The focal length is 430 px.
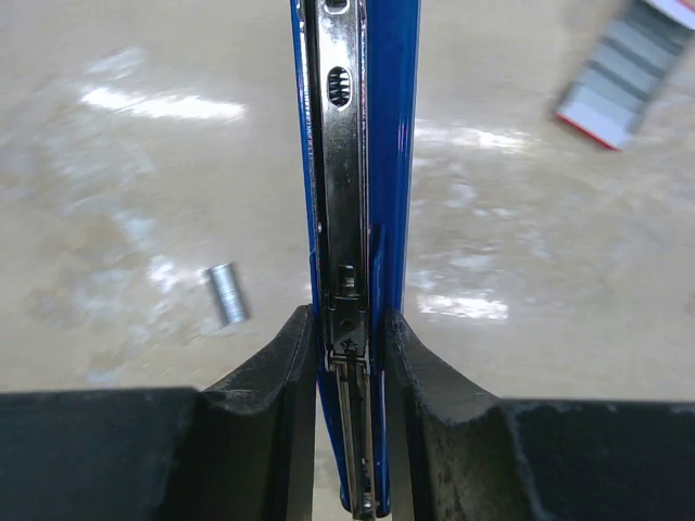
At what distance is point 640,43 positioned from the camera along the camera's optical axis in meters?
0.210

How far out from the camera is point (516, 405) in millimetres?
33

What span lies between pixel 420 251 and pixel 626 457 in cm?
21.5

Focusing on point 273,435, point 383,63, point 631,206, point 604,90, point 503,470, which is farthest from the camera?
point 631,206

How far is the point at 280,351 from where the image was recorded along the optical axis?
0.334 feet

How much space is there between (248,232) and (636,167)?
0.218 m

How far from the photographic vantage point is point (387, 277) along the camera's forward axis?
0.137m

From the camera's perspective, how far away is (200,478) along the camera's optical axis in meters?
0.045

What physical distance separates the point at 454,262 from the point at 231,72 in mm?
160

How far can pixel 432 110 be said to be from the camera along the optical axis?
0.227 meters

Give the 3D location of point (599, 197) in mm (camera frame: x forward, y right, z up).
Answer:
(235, 135, 39)

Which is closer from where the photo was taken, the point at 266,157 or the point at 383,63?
the point at 383,63

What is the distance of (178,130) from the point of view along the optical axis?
9.17 inches

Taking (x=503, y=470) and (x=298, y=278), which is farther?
(x=298, y=278)

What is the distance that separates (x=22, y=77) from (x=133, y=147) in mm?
68

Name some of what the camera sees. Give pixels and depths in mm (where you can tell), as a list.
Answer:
- staples [226, 294]: 252 mm
- stapler [375, 163]
- silvery metal magazine channel [339, 175]: 108 mm
- red-and-white card [624, 71]: 213 mm

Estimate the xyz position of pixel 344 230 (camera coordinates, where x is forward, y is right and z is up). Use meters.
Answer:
(0.115, -0.003, 0.010)

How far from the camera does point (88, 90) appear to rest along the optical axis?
0.230 meters
